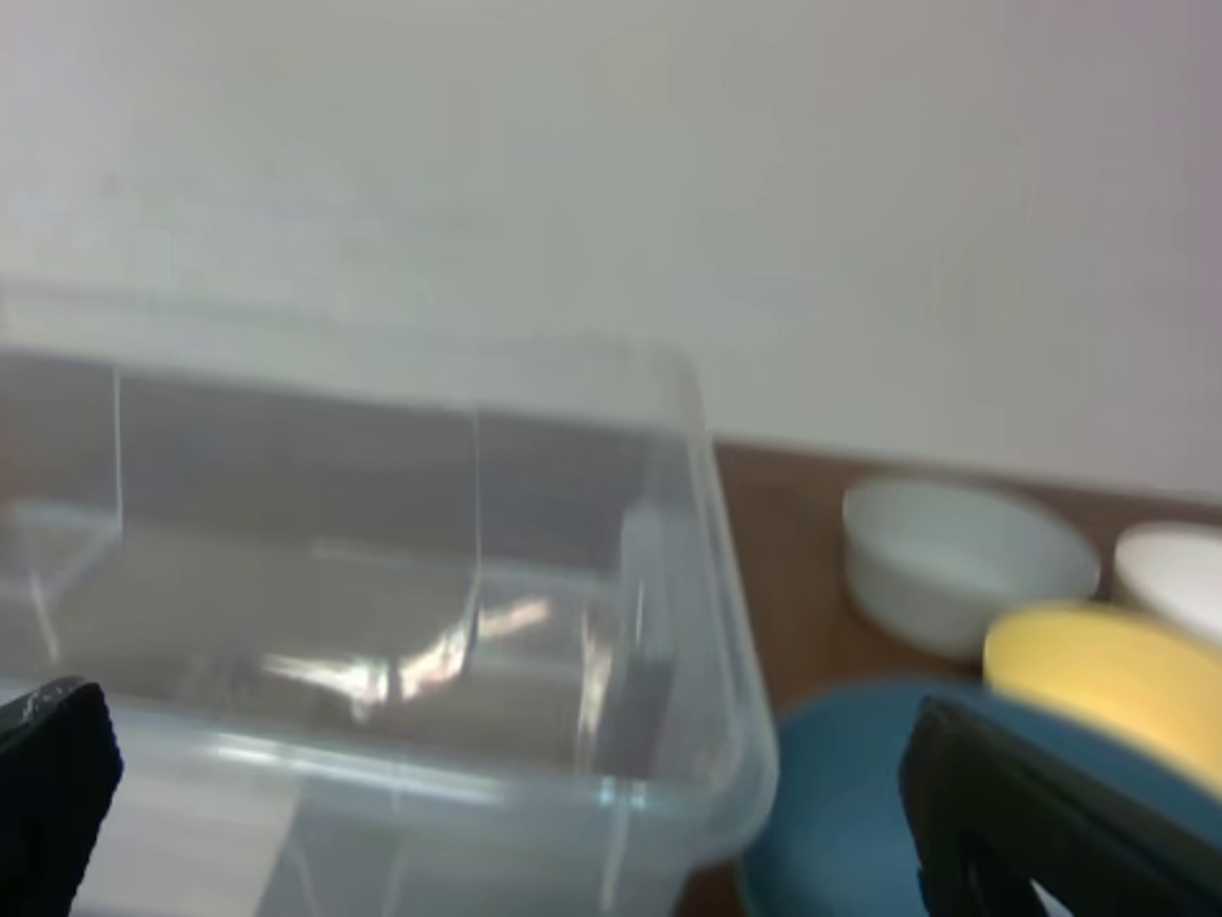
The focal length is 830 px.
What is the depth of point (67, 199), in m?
0.635
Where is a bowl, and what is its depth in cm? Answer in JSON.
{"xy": [958, 556], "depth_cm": 48.8}
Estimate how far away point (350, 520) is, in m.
0.454
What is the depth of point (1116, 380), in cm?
55.7
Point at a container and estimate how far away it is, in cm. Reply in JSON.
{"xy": [355, 536], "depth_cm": 45.8}
